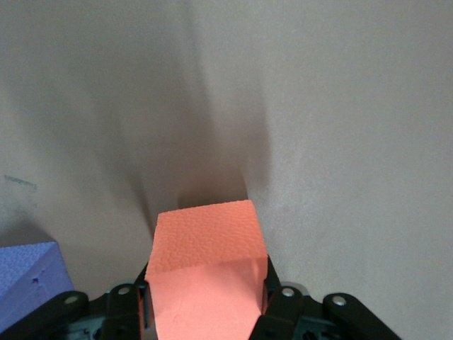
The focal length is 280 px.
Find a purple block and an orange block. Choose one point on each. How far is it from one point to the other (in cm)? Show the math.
Purple block: pixel (33, 273), depth ≈ 16.5 cm
Orange block: pixel (207, 270), depth ≈ 12.1 cm
Gap across the image ≈ 11.0 cm
Depth gap = 16.5 − 12.1 = 4.4 cm
Total distance = √(gap across the image² + depth gap²) = √(11.0² + 4.4²) = 11.8 cm
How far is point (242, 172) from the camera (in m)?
0.176
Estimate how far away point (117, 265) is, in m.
0.196
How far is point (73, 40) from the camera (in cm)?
14.9
